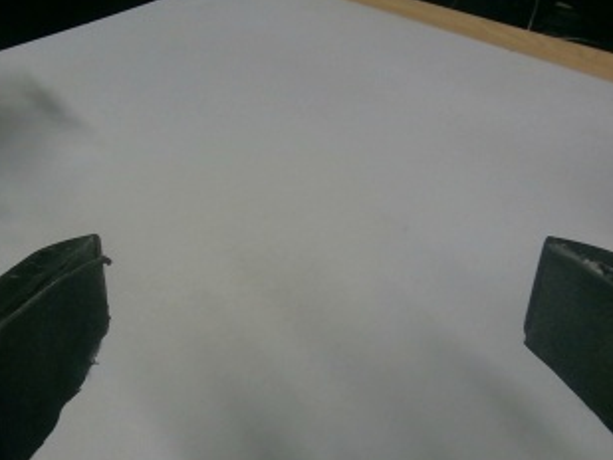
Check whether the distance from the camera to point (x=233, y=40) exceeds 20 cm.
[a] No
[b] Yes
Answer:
b
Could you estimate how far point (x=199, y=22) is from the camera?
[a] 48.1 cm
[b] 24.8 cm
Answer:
a
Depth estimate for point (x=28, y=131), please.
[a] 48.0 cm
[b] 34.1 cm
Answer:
b
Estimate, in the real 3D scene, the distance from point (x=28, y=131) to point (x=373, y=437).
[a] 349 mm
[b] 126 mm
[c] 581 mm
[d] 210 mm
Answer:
a
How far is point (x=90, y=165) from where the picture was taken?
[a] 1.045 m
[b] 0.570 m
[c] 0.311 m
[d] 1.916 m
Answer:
c
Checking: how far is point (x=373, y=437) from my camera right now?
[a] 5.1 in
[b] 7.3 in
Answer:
b
